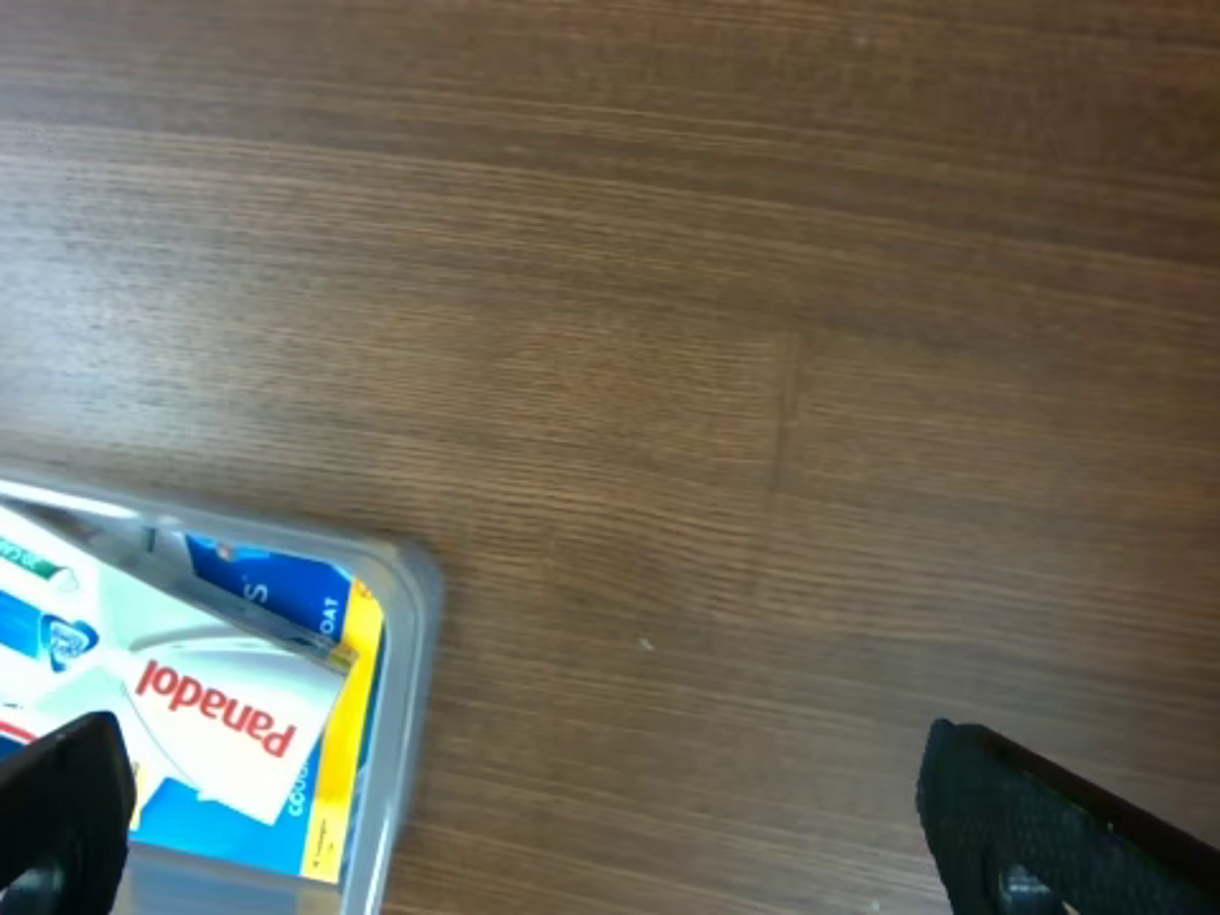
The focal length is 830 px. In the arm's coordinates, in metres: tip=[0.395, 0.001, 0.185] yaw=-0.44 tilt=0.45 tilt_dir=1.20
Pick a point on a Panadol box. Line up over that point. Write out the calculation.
Panadol box: at (199, 707)
Spot straight below the gripper: (567, 563)
Error right in the picture ≈ -0.105 m
Error up in the picture ≈ -0.036 m
Picture right, in the arm's axes = (cos(yaw), sin(yaw)) = (cos(-0.44), sin(-0.44)) = (0.905, -0.426)
Picture up, in the arm's axes = (-sin(yaw), cos(yaw)) = (0.426, 0.905)
Move = error right × picture right + error up × picture up = -0.105 × (0.905, -0.426) + (-0.036) × (0.426, 0.905) = (-0.110, 0.012) m
Goal = tip + move = (0.395, 0.001) + (-0.110, 0.012) = (0.285, 0.013) m
Distance to move = √((-0.110)² + 0.012²) = 0.111 m
Lined up before moving (within 0.02 m)? 0.111 ≥ 0.02, so no
